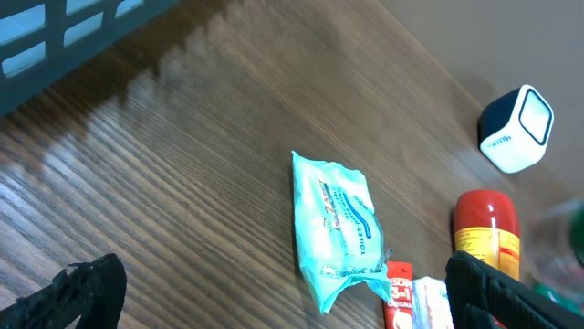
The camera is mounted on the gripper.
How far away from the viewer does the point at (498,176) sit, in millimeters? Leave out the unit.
489

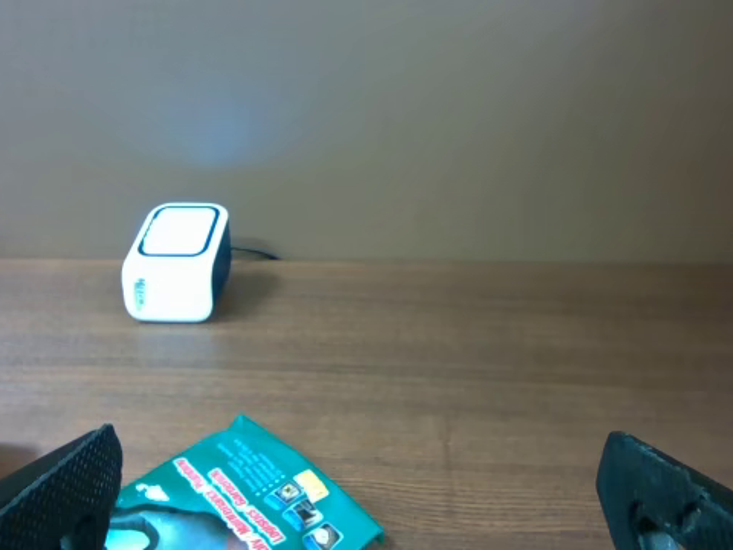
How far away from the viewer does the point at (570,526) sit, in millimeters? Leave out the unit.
292

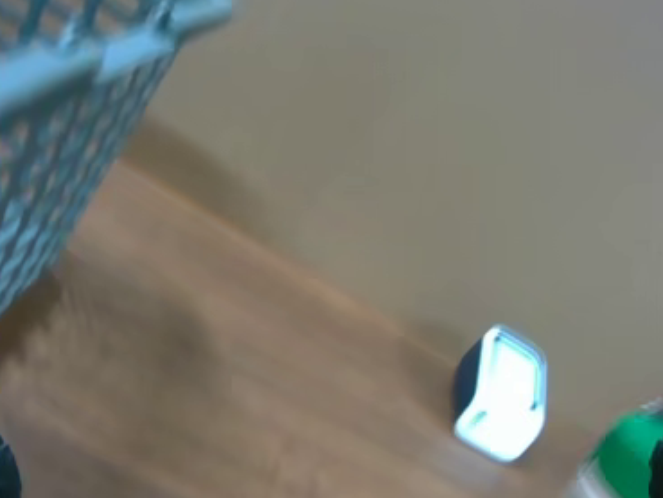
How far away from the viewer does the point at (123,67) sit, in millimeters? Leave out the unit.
238

